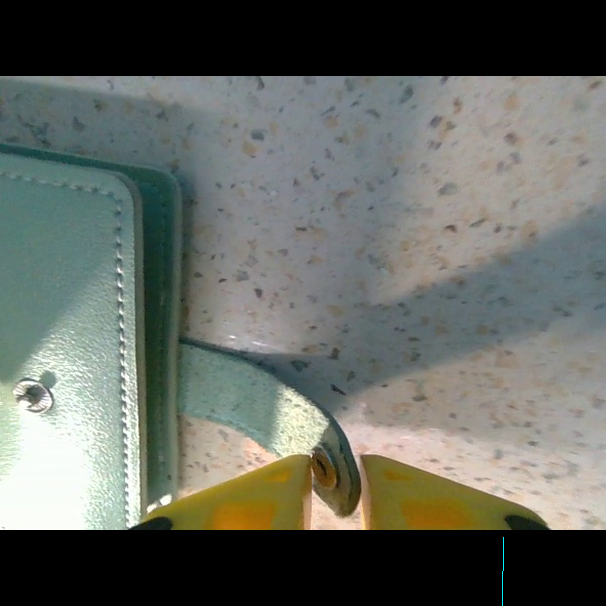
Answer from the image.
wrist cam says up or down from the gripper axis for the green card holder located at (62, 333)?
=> up
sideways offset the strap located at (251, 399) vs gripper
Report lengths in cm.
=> 2.2 cm to the left
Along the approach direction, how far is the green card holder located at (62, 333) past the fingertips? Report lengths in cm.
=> ~1.7 cm
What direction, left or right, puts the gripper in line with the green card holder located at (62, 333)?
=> left
